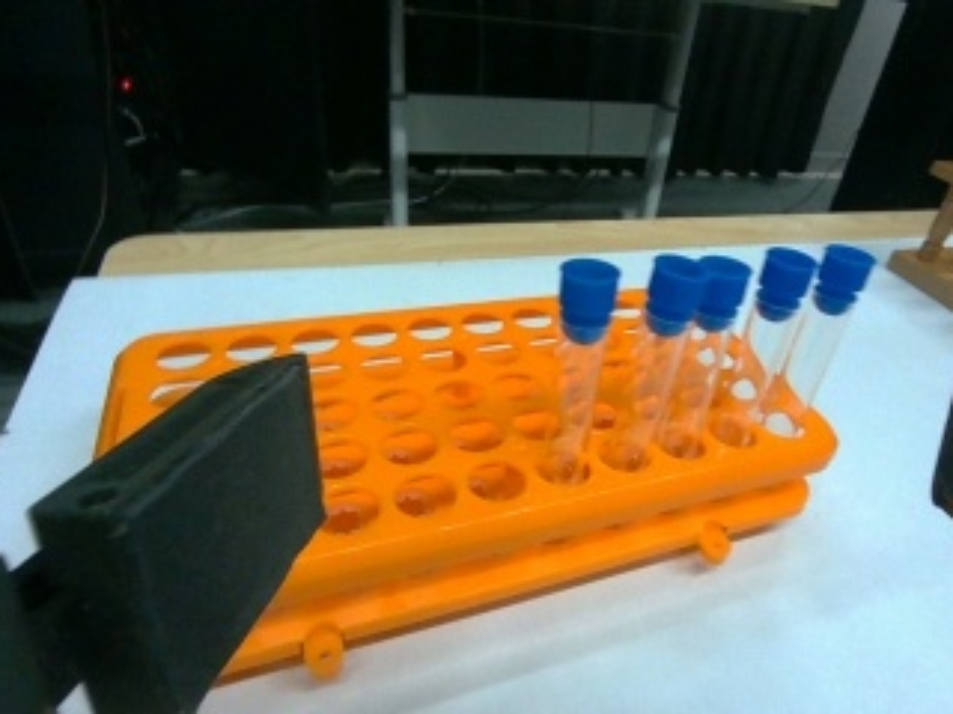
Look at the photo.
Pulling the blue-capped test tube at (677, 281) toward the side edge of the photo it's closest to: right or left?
right
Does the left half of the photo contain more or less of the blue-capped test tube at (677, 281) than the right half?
less
